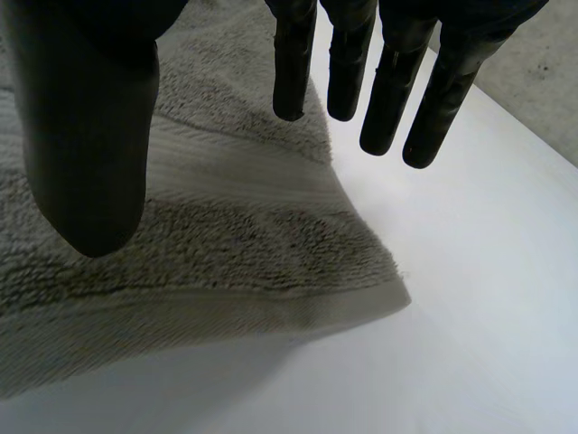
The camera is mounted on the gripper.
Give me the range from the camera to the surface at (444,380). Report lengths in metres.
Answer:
0.173 metres
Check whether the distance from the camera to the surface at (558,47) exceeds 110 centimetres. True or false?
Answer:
False
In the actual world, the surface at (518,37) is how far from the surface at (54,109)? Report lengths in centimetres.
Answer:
69.9 centimetres
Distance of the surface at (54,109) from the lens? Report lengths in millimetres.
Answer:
65 millimetres
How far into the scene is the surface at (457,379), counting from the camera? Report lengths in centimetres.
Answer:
17.7 centimetres
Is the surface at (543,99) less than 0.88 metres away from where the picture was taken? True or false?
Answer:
True
